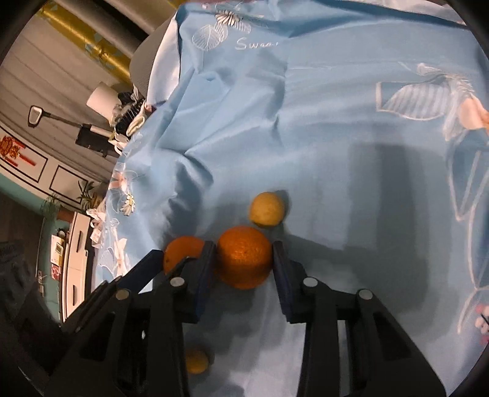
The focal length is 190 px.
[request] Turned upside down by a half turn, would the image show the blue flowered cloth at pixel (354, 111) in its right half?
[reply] No.
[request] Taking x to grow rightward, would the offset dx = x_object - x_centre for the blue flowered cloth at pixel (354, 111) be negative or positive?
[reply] Positive.
